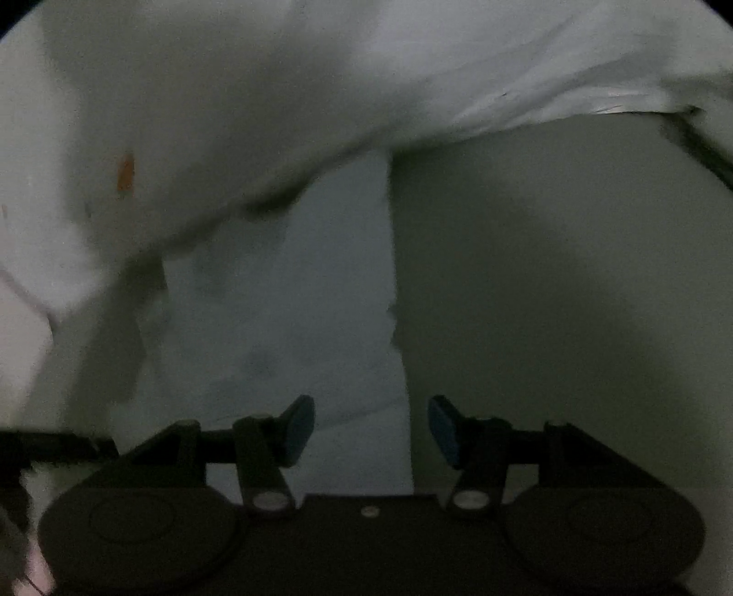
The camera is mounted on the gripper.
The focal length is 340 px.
- which nearer point 568,292 or point 379,268: point 568,292
- proximity winner point 323,326 vs point 279,77: point 323,326
- depth of point 379,267: 24 cm
- point 139,355 or point 133,321 in front: point 139,355
- d(point 379,267, point 568,292): 13 cm
